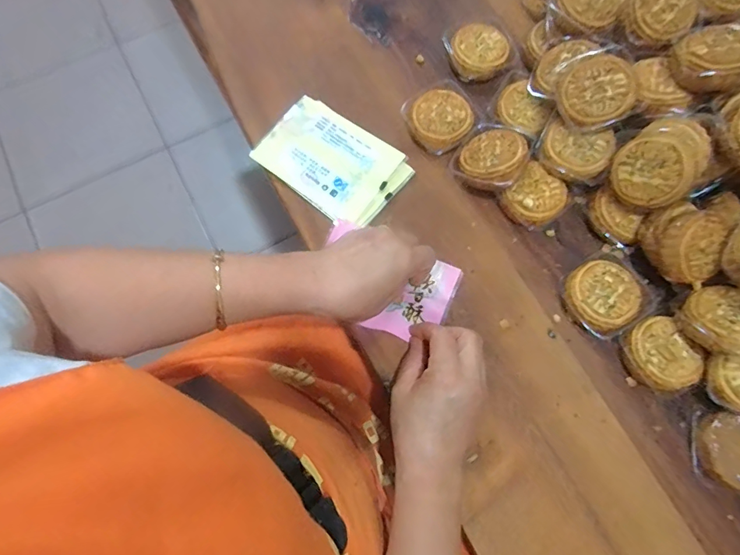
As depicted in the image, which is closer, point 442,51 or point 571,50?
point 571,50

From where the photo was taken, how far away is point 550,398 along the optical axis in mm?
430

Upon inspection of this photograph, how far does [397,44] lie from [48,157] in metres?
1.419

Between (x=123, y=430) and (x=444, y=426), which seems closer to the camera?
(x=123, y=430)

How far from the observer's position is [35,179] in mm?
1489

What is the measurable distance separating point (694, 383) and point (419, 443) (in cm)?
25.9

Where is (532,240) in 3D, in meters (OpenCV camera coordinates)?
(0.172, -0.039, 0.478)

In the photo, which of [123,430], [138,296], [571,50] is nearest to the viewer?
[123,430]

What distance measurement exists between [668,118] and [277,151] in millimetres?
390

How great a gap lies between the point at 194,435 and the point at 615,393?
38.5cm

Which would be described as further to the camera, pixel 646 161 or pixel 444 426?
pixel 646 161

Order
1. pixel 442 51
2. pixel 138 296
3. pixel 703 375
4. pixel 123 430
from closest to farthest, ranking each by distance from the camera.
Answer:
pixel 123 430 → pixel 138 296 → pixel 703 375 → pixel 442 51

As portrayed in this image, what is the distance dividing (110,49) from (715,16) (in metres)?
1.537

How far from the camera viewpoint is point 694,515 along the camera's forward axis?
39.8 cm

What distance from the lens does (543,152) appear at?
1.492ft

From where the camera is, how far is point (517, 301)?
45.9 centimetres

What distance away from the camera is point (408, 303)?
45.1 cm

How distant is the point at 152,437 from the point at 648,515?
42.1 centimetres

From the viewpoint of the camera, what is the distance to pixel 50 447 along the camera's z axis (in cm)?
16.8

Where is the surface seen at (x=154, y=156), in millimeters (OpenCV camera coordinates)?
(-590, -330, 1254)

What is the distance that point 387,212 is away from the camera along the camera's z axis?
48.6 centimetres

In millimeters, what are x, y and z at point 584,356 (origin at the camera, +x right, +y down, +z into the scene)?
(210, 77, 439)

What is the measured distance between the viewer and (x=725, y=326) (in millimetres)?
380
